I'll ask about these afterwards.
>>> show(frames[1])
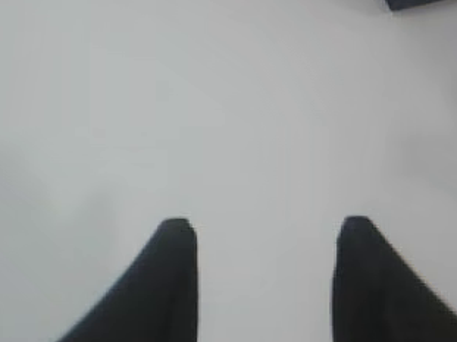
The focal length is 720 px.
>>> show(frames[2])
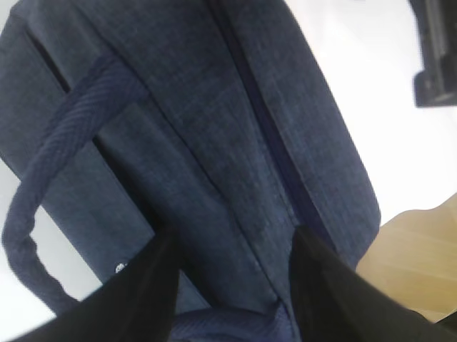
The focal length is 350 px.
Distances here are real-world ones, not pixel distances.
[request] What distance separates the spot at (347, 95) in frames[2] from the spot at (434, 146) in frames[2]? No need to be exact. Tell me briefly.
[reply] The distance is about 14cm.
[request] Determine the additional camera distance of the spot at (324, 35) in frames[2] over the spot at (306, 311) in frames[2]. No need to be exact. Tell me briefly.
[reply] Around 28cm deeper.
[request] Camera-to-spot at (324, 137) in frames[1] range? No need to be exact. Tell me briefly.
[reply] I'd say 41cm.
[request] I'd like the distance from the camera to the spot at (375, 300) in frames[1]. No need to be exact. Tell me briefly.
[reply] Around 9cm.
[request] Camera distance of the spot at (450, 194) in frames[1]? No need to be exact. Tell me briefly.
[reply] 38cm from the camera.
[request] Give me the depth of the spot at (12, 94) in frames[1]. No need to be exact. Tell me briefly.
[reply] That's 45cm.
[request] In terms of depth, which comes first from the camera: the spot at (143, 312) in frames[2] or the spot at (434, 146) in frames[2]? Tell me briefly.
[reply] The spot at (143, 312) in frames[2] is the nearer one.
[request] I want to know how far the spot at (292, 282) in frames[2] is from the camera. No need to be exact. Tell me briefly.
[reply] Roughly 11cm from the viewpoint.
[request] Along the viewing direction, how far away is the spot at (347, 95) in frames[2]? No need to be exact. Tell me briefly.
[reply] Roughly 40cm.
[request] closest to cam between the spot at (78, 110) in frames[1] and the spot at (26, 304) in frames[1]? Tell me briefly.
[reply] The spot at (26, 304) in frames[1] is closest.
